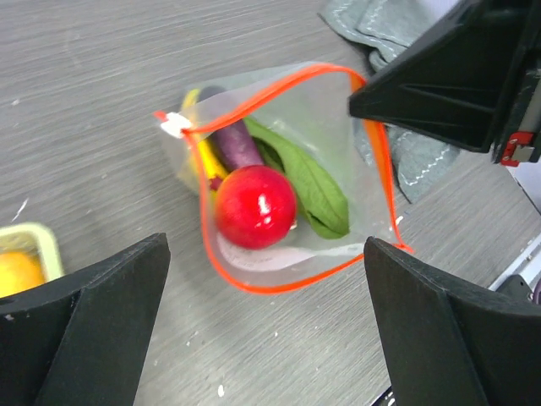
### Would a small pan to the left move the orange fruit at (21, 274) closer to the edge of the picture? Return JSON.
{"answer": "no"}

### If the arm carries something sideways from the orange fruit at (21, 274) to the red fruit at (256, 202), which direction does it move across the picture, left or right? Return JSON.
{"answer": "right"}

